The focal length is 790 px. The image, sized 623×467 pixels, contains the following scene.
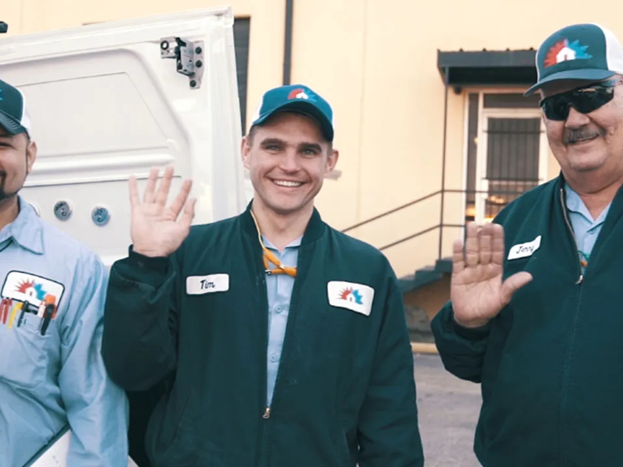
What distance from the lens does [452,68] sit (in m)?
10.7

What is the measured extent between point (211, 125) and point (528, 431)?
6.52 feet

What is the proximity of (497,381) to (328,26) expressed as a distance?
983 cm

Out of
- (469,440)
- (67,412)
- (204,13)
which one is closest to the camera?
(67,412)

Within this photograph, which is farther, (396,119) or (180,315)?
(396,119)

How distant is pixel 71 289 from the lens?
89.5 inches

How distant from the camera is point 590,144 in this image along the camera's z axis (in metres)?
2.37

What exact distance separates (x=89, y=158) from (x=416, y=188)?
793cm

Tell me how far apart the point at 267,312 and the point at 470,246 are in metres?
0.68

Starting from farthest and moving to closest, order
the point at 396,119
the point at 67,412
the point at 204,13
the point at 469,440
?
the point at 396,119 > the point at 469,440 > the point at 204,13 > the point at 67,412

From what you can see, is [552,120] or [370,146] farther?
[370,146]

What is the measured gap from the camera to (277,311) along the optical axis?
7.93ft

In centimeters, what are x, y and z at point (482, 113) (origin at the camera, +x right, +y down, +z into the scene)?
(246, -174, 1149)

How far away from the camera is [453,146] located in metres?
11.3

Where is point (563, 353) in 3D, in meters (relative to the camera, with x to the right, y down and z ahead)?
(0.72, 0.34, 2.27)

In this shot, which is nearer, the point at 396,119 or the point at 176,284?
the point at 176,284

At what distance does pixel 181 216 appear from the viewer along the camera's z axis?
2.28 metres

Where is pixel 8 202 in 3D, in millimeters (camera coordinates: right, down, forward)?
(-902, -94, 2314)

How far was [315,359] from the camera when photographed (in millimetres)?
2350

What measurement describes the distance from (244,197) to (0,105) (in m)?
1.71

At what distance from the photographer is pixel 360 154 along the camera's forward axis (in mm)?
11411

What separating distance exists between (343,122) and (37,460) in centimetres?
965

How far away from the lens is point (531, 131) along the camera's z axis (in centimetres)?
1136
